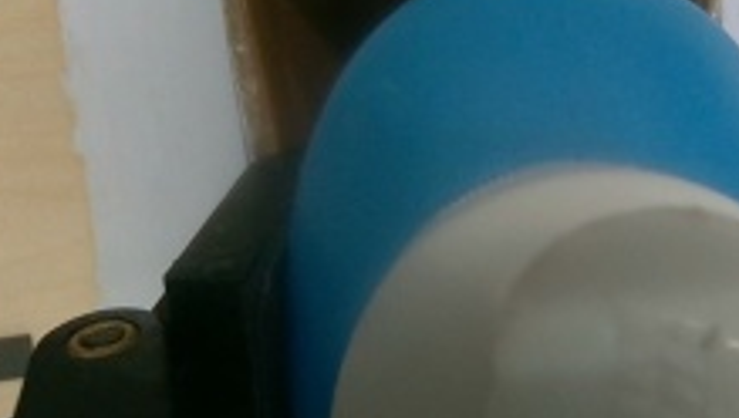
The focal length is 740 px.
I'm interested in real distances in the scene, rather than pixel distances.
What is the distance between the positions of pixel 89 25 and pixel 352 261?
11.70 inches

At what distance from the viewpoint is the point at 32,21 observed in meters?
0.35

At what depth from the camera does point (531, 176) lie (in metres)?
0.06

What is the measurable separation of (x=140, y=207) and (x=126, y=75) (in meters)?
0.06

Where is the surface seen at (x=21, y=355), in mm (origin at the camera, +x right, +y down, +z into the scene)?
(-165, 69, 376)

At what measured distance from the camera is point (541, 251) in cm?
5.5

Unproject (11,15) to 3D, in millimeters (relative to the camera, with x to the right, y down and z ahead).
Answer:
(-162, -90, 347)

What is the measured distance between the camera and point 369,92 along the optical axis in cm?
7.9

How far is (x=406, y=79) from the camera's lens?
76 millimetres

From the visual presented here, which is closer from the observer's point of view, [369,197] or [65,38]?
[369,197]

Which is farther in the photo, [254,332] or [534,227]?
[254,332]

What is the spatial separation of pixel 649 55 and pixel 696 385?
36 mm

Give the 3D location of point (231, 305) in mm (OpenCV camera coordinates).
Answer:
(-13, 9, 75)

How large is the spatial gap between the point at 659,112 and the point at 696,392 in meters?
0.03

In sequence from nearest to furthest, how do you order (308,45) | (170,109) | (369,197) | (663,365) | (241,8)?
(663,365), (369,197), (241,8), (308,45), (170,109)

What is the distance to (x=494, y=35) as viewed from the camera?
0.246 feet

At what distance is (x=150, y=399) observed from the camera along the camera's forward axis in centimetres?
6.6

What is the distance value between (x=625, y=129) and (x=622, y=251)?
0.058ft

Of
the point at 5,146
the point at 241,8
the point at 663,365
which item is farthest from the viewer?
the point at 5,146

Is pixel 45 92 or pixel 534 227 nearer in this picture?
pixel 534 227

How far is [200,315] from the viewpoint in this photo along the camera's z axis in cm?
7.6

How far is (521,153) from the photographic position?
0.07m
